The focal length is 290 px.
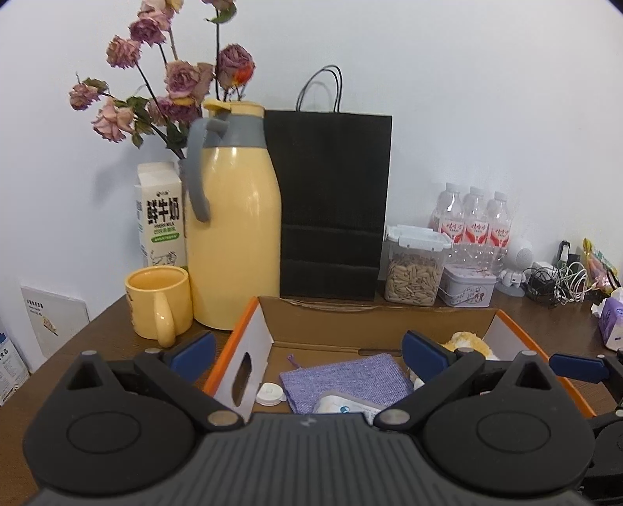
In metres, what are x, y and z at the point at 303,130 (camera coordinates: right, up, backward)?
(-0.013, 0.208, -0.467)

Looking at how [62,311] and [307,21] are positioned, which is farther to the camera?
[62,311]

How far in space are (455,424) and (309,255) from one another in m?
0.466

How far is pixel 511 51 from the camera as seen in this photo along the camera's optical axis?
46.3 centimetres

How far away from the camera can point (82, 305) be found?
0.700 m

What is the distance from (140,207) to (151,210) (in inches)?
0.82

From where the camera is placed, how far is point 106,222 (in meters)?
0.628

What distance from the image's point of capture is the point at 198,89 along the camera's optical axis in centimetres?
36.4

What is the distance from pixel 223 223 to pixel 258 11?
0.519 meters

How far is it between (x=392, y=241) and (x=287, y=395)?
0.314m

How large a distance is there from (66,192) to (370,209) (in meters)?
0.820

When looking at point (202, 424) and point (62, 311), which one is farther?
point (62, 311)

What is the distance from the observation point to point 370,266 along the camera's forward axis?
1.674 ft

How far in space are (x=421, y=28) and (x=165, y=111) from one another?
55.5 centimetres

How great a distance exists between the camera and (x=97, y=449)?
0.037 m

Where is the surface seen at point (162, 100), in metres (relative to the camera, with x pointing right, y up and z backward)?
(-0.223, 0.230, -0.354)

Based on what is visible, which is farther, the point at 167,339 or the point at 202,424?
the point at 167,339

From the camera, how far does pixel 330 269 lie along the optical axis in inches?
20.35

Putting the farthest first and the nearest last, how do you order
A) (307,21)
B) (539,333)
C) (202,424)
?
(307,21), (539,333), (202,424)

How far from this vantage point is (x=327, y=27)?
1.606 ft

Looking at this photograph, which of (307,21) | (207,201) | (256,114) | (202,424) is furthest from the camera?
(307,21)

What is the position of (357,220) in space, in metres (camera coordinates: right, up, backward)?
(0.079, 0.055, -0.492)

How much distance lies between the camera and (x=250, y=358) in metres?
0.286
